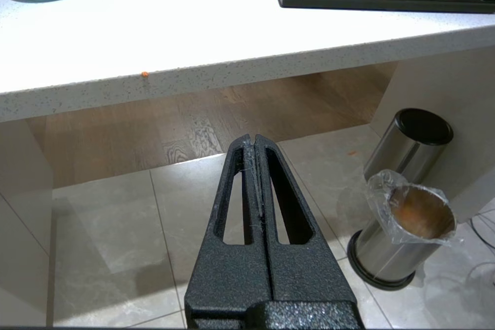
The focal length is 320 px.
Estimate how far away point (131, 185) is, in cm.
130.6
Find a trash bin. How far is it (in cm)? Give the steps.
Pixel: (416, 139)
Opposite edges: (383, 136), (431, 165)
Span in pixels = √((431 - 383)² + (165 - 136)²) = 56 px
Actual span ≈ 19.6 cm
Depth = focal length · actual span / span in pixels = 320 · 19.6 / 56 = 112.0 cm
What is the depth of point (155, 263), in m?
1.08
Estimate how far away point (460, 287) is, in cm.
106.5
